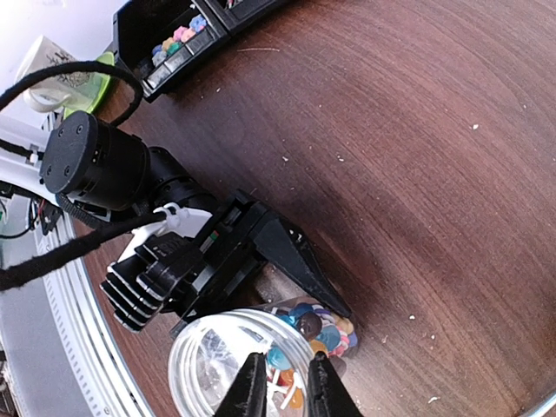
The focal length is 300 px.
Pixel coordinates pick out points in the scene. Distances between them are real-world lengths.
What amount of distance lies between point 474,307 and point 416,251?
0.060 metres

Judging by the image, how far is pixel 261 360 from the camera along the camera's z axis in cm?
8.5

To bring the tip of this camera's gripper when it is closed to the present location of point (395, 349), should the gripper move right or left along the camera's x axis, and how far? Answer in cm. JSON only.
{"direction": "right", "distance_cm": 7.9}

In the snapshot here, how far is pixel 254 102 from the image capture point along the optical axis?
0.897 feet

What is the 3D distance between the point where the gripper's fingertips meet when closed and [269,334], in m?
0.014

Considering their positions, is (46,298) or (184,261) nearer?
(184,261)

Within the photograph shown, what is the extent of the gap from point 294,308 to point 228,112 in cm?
20.9

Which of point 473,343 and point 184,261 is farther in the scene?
point 473,343

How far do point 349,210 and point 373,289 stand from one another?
0.061 m

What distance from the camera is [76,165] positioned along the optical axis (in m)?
0.143

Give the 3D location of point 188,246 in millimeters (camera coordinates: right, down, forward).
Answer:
(-43, 18, 128)

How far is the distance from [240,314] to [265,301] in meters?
0.123

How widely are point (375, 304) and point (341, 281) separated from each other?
0.030 metres

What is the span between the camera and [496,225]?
0.172 metres

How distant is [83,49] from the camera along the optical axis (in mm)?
464

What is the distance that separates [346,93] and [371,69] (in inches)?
1.30

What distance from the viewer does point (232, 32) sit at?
0.272m

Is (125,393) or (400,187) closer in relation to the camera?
(400,187)

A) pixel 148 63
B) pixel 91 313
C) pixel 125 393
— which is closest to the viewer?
pixel 125 393

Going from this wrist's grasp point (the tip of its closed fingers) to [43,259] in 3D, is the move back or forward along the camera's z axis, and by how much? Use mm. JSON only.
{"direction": "back", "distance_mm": 21}

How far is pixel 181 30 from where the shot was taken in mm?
332

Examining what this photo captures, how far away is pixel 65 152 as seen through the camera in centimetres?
15.1

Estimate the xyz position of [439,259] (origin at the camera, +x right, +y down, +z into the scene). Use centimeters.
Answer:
(11.0, 3.7, 18.4)

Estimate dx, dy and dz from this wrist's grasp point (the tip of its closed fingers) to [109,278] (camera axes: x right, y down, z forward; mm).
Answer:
(-68, -27, 6)

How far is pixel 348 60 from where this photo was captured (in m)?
0.244

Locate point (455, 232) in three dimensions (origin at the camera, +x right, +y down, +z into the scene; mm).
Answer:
(122, 18, 183)

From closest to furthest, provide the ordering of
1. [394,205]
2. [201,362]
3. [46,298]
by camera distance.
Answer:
[201,362] < [394,205] < [46,298]
